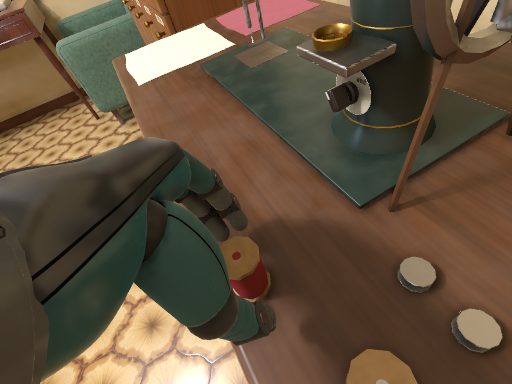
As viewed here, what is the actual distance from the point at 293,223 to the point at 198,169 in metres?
0.111

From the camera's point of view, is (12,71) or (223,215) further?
(12,71)

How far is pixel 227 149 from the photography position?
31.9cm

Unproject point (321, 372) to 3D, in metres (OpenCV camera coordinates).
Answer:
(0.039, 0.108, 0.162)

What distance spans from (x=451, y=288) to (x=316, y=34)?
20.1 cm

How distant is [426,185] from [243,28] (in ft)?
1.664

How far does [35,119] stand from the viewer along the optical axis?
7.946 feet

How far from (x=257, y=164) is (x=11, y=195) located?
24.2 cm

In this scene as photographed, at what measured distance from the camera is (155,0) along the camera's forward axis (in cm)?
70.2

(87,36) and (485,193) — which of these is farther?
(87,36)

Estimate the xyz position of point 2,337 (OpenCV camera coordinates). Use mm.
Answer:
(-38, 22, 40)

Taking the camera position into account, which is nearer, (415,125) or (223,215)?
(223,215)

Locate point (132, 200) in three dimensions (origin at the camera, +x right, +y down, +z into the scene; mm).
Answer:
(-35, 2, 76)

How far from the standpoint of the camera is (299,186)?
259 millimetres

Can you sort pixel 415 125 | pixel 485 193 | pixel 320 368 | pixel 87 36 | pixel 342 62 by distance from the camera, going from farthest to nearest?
1. pixel 87 36
2. pixel 415 125
3. pixel 485 193
4. pixel 342 62
5. pixel 320 368

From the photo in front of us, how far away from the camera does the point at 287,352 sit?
0.566ft

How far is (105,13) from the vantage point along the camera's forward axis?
6.658ft

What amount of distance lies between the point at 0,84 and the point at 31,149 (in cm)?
66.5

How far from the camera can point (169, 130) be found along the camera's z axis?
373mm

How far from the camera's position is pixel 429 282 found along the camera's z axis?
171 mm

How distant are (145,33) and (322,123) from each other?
1.358 meters

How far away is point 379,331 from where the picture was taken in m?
0.169

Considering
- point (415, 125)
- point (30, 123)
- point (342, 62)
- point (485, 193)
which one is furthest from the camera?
point (30, 123)
